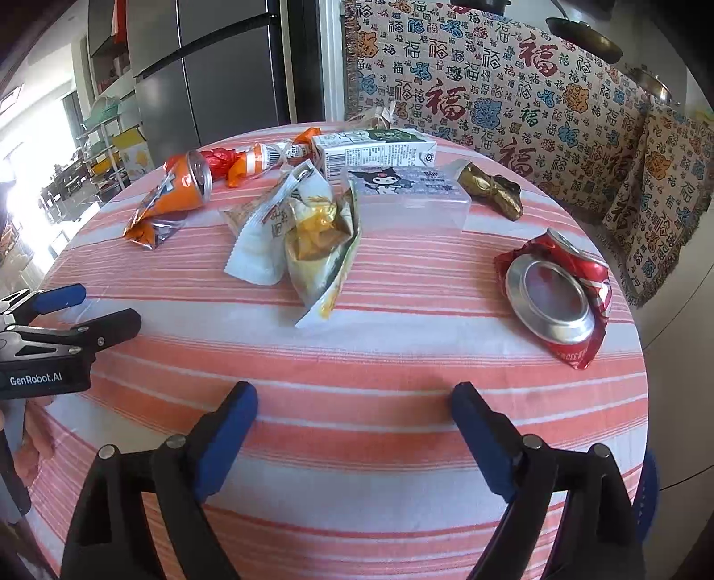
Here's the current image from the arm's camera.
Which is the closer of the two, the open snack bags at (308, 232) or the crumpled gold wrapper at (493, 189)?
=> the open snack bags
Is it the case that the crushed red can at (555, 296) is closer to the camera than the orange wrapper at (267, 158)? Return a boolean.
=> true
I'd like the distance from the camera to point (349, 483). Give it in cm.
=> ~9.1cm
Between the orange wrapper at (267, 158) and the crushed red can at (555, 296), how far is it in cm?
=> ~26.7cm
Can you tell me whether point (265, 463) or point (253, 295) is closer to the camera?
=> point (265, 463)
